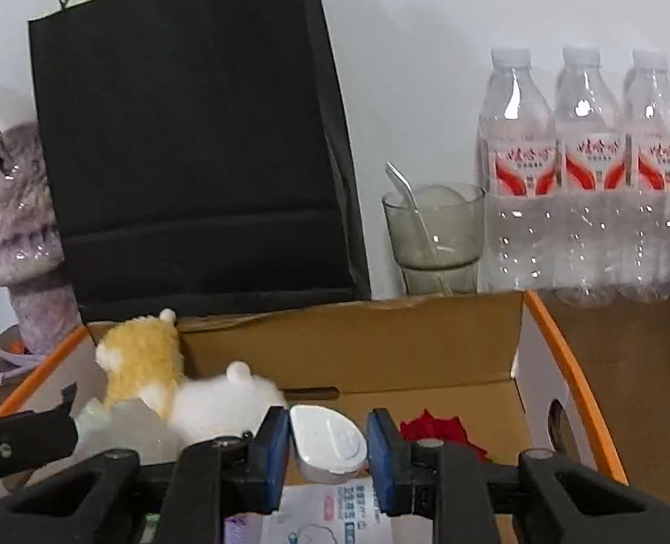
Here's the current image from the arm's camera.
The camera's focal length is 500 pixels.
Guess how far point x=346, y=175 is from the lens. 37.9 cm
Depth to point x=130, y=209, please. 38.6 cm
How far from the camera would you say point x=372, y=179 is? 45.8 cm
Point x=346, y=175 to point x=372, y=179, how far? 8.4 cm
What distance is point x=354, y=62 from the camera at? 42.0 cm
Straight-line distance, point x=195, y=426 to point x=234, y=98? 22.3 cm
